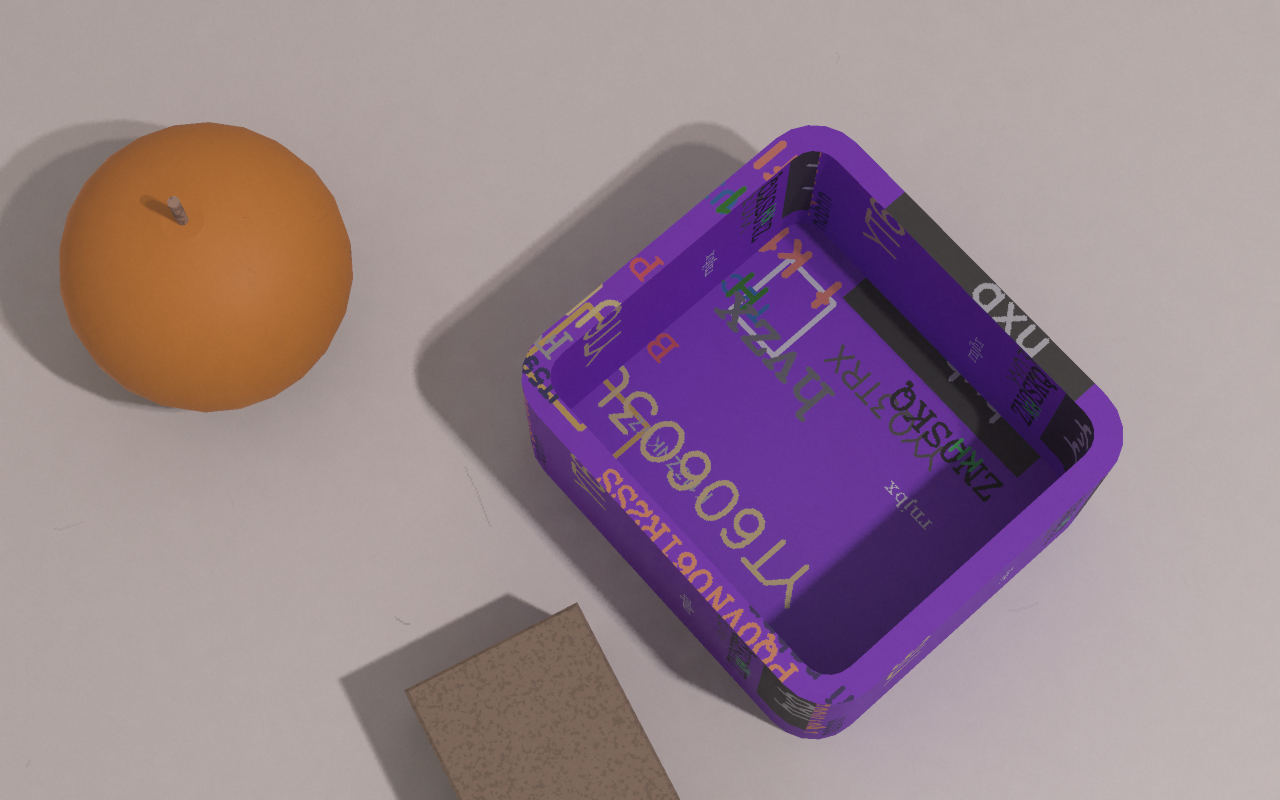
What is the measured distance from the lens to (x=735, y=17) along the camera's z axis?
22.42 inches

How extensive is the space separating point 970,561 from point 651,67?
154 millimetres

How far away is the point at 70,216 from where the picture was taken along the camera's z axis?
1.666 ft

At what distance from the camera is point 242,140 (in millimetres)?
507

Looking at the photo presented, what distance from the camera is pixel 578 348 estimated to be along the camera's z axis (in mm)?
503

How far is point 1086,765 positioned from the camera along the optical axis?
51.7 cm

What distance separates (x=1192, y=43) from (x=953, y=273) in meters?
0.11

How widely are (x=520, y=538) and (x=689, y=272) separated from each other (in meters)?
0.07

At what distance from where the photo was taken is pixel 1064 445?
0.52 metres

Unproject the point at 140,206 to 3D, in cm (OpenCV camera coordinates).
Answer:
(-10.4, -4.0, 49.4)

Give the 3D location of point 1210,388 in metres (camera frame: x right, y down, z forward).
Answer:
(0.131, -0.003, 0.542)

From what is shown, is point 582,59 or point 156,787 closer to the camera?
point 156,787

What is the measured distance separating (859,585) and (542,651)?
7.7 cm

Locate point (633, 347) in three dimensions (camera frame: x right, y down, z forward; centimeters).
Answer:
(-0.1, -1.2, 53.5)

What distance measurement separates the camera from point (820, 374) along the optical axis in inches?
21.27

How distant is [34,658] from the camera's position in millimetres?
524

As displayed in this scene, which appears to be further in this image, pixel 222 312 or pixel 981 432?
pixel 981 432

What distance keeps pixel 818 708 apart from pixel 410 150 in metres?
0.17

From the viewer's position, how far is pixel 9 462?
53.7cm

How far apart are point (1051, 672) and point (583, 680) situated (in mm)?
107
